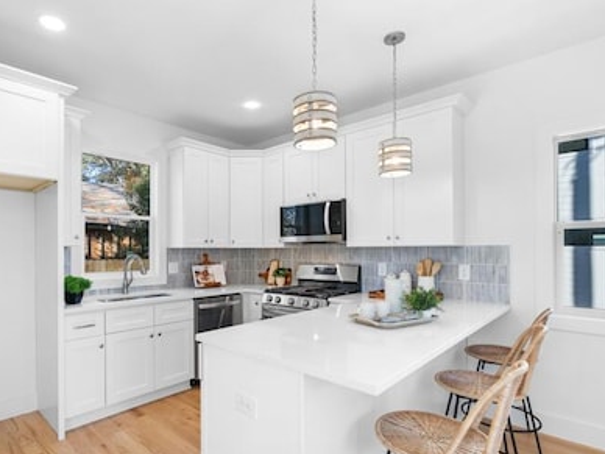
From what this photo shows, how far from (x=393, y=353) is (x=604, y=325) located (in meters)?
2.03

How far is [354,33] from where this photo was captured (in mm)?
2645

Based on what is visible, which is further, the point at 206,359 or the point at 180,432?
the point at 180,432

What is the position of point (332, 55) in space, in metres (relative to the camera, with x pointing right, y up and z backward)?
(0.19, 1.23, -2.92)

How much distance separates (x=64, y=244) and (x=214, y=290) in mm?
1495

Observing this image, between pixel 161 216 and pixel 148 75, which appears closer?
pixel 148 75

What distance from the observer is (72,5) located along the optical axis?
2.14 m

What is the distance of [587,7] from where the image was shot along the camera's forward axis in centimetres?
255

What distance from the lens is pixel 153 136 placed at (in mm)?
3975

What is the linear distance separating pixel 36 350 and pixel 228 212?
222 cm

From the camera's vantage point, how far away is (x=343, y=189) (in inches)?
148

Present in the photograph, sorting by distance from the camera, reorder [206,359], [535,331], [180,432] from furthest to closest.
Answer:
[180,432] → [535,331] → [206,359]

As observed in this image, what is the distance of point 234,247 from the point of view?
14.1ft

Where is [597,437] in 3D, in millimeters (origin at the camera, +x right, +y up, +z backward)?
(1943, -1419, -2812)

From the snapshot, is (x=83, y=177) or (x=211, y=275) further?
(x=211, y=275)

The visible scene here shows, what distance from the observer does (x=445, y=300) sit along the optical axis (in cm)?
336

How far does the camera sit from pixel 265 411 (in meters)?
1.56

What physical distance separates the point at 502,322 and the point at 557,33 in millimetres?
2040

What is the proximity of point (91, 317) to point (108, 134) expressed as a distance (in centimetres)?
178

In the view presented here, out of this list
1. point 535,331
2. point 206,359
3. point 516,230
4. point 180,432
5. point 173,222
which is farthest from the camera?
point 173,222

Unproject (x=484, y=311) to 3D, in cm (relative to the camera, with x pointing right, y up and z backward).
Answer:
(121, -59, -281)

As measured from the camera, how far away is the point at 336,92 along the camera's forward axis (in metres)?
3.61

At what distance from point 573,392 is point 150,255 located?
12.1ft
